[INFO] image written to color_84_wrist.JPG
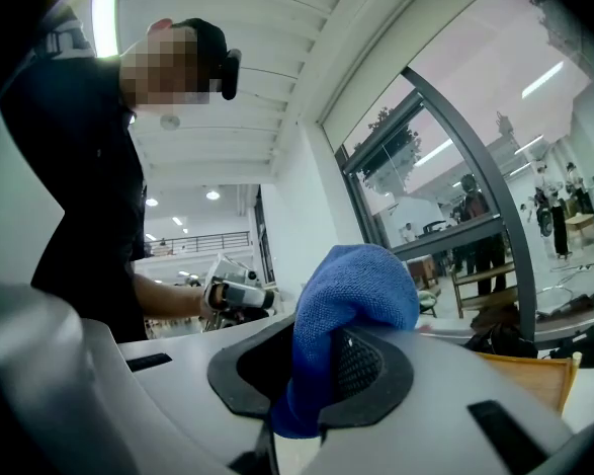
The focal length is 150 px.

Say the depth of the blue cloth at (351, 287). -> Looks like 3 in.
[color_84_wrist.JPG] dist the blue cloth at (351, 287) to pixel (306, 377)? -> The distance is about 3 in.
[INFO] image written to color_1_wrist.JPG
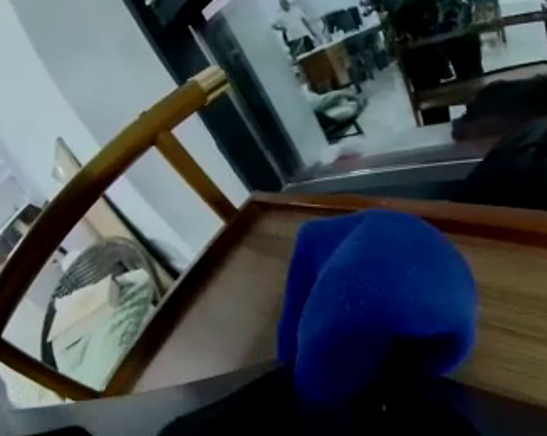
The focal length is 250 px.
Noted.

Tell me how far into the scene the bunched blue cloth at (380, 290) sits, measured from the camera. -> Depth: 3 in.
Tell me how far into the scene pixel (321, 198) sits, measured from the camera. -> The depth is 7 in.
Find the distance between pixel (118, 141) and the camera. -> Close to 8 in.
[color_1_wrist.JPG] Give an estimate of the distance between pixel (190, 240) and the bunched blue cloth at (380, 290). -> Around 26 in.
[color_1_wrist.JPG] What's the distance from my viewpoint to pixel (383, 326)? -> About 3 in.
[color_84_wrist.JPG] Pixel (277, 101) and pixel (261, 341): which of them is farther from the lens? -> Pixel (277, 101) is farther.
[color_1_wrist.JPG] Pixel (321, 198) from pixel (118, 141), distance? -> It comes to 7 in.
